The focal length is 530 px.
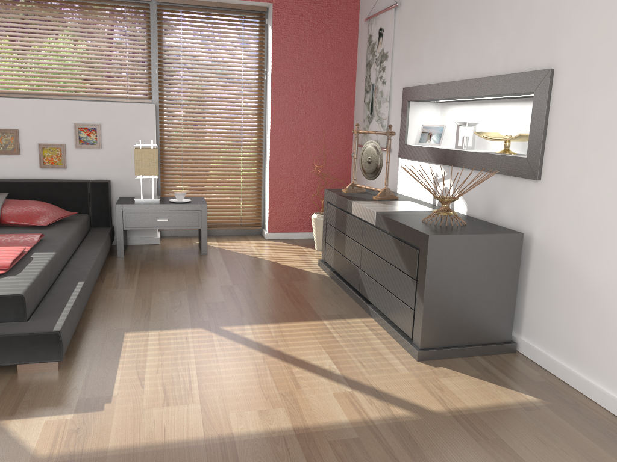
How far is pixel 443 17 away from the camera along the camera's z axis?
11.1ft

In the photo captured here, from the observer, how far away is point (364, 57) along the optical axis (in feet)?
15.5

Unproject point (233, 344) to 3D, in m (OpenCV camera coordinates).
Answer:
(-0.37, 0.56, 2.65)

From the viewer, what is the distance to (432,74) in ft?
11.6

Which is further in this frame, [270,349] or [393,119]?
[393,119]

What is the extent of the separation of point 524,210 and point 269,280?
179cm

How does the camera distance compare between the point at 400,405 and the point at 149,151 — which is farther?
the point at 149,151

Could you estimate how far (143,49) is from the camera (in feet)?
15.3

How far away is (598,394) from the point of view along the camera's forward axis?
2.19 metres

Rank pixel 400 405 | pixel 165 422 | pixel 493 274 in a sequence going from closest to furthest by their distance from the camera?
pixel 165 422, pixel 400 405, pixel 493 274

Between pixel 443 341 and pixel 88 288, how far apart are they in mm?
1946

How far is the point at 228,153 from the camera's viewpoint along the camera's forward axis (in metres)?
5.04

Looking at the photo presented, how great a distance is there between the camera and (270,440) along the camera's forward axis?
1.86 metres

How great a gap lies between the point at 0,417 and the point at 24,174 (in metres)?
2.89

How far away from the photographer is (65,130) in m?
4.34

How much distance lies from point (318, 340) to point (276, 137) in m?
2.60

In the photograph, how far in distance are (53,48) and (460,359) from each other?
408 centimetres

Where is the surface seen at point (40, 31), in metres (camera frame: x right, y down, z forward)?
(-2.21, -1.64, 4.39)

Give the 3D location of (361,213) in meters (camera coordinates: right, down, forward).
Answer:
(0.33, -0.10, 3.27)

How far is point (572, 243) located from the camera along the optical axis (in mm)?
2336

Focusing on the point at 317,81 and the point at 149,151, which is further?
the point at 317,81

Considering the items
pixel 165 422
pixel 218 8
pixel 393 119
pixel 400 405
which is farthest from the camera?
pixel 218 8

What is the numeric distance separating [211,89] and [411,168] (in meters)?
2.05
